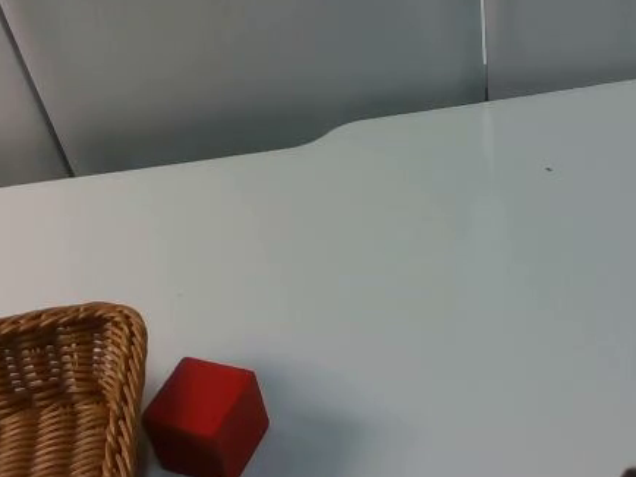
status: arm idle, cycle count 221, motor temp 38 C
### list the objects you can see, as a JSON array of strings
["red cube", "brown wicker basket", "white table"]

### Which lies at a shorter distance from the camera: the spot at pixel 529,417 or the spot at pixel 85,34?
The spot at pixel 529,417.

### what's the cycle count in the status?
221 cycles

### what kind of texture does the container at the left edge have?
It has a woven, wicker-like texture.

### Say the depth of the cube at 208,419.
48.7 centimeters.

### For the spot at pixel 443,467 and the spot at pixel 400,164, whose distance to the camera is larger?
The spot at pixel 400,164.

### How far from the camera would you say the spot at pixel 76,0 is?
77.7 centimeters.

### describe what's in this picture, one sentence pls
A red cube sits next to a brown wicker basket on a white surface, with a grey panel behind.

